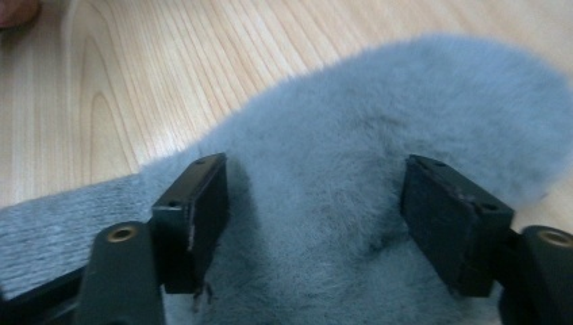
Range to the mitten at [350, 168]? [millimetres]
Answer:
104 mm
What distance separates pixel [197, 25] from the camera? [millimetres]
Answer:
176 mm
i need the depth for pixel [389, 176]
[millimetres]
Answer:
102 mm
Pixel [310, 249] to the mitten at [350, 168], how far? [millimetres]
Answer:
31 mm
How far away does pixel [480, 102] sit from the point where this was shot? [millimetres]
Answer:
93 mm
